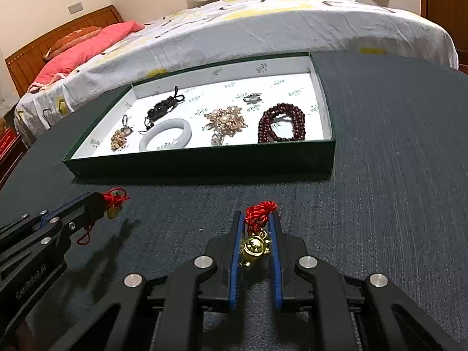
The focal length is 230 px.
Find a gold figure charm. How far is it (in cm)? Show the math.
Pixel: (256, 245)
Edges: (246, 237), (260, 258)
Size in pixels = sqrt((260 - 246)^2 + (258 - 237)^2) = 25 px
True size ≈ 1.3 cm
Depth = focal length * true size / size in pixels = 230 * 1.3 / 25 = 12.0 cm
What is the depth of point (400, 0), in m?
1.26
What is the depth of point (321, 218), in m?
0.16
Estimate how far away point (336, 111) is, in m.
0.25
